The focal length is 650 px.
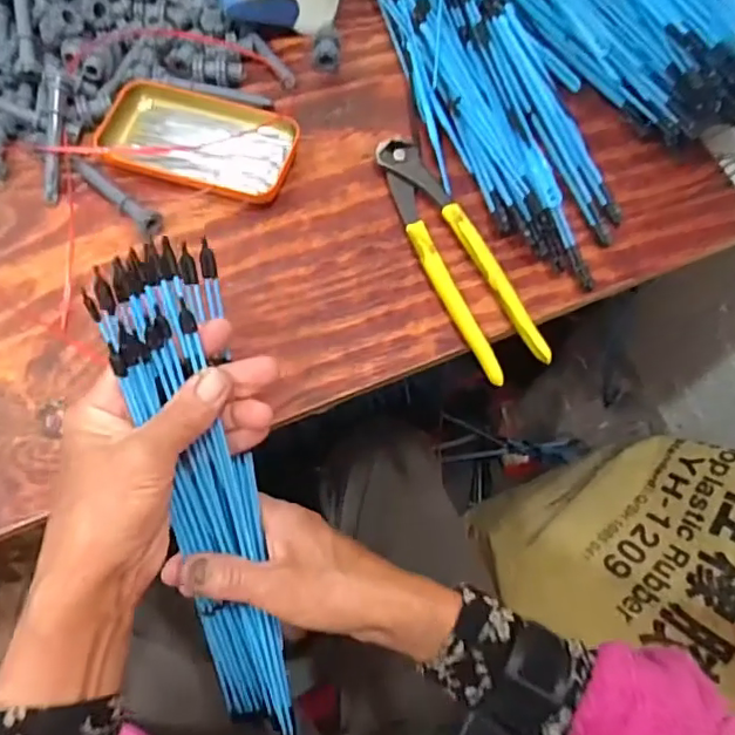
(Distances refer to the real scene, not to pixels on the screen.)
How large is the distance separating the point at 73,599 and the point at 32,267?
27.9 centimetres

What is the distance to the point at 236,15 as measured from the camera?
0.526m

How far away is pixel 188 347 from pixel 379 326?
6.17 inches

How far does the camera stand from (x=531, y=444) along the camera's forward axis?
1190 mm

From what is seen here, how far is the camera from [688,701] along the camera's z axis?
13.48 inches

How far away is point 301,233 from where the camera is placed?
48.8 centimetres

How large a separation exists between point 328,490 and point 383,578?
0.361 m

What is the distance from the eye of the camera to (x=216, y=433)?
0.362 m

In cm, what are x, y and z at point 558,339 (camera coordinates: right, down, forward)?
(34.1, -5.0, 116.3)

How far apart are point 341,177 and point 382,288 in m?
0.104

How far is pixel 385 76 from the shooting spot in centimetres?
55.3

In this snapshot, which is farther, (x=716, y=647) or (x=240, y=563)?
(x=716, y=647)

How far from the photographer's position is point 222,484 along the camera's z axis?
1.232ft

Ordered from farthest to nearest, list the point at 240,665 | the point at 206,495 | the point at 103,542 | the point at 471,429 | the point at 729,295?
the point at 471,429
the point at 729,295
the point at 240,665
the point at 206,495
the point at 103,542

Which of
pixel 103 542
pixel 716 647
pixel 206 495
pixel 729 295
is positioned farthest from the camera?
pixel 729 295

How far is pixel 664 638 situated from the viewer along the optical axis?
2.533 feet

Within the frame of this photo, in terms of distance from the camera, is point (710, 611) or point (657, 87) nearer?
point (657, 87)

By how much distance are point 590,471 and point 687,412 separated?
22.5cm

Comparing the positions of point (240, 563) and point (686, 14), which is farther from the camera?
point (686, 14)

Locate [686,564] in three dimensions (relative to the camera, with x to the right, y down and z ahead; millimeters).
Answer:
(393, 243, 806)

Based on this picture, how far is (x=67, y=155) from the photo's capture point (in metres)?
0.498

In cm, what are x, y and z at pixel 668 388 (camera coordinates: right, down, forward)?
(51.3, 3.6, 111.0)

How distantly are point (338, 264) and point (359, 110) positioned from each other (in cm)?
14.8
